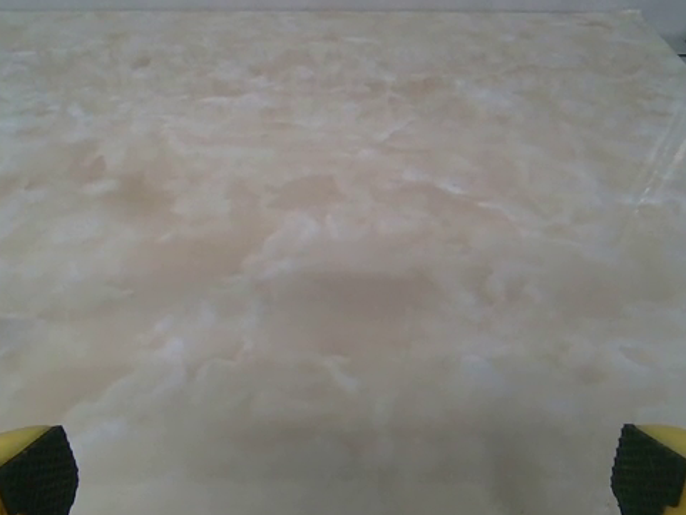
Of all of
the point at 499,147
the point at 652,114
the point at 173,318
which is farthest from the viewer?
the point at 652,114

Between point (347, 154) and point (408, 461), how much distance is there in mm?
168

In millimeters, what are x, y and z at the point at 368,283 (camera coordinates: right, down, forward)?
(11, 11, 237)

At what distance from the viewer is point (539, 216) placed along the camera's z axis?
0.268 metres

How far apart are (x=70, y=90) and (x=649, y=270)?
337 millimetres

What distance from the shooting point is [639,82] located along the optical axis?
1.172ft

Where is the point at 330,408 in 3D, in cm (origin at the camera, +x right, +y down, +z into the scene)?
(-0.4, 5.3, 19.8)

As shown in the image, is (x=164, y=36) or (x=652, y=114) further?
(x=164, y=36)

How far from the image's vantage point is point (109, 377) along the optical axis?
0.673 feet

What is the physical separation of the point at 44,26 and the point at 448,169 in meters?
0.321

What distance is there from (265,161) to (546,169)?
14.8 centimetres

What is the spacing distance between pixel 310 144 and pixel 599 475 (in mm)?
207

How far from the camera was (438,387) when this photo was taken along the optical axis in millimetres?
204

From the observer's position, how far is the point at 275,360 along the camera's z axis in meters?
0.211

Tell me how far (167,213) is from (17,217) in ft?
0.231

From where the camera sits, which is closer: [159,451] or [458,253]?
[159,451]

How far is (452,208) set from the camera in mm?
270

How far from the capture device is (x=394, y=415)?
19.6 centimetres

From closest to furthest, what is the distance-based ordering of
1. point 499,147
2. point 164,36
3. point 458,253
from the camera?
point 458,253 → point 499,147 → point 164,36

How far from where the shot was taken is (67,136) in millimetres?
309

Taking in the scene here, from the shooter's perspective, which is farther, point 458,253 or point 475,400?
point 458,253

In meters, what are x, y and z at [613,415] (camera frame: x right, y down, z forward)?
(0.095, 0.055, 0.196)

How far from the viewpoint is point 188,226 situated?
260mm
